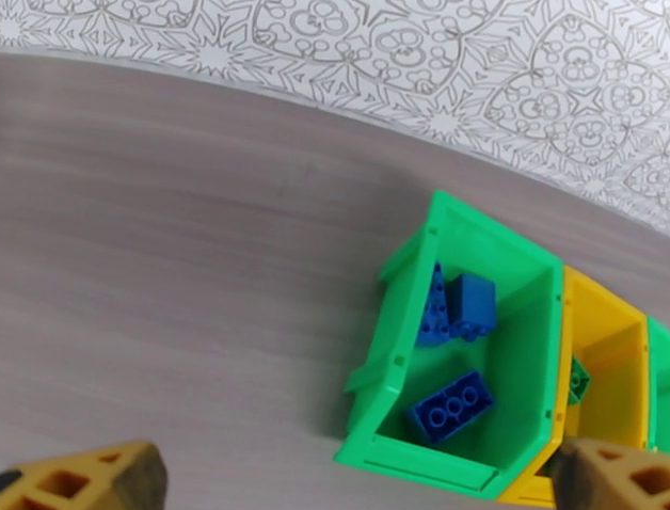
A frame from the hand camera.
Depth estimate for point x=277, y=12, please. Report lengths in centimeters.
Approximately 33.8 centimeters.

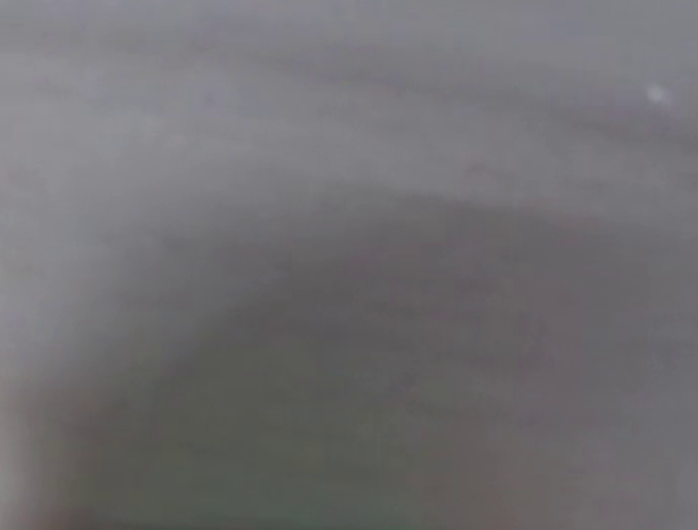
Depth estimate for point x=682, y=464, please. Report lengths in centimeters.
Approximately 9.7 centimeters.

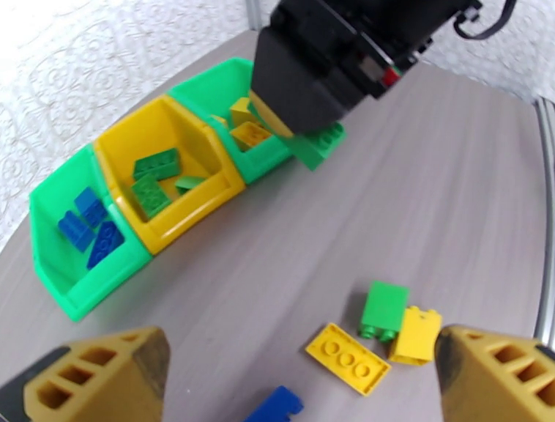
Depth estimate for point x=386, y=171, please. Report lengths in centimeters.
Approximately 33.7 centimeters.

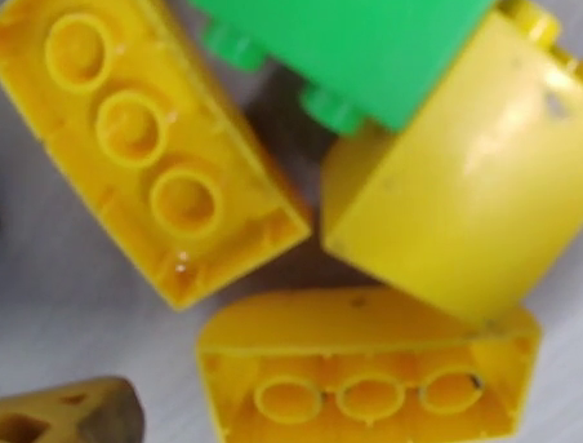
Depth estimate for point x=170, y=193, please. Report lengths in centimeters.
Approximately 9.5 centimeters.

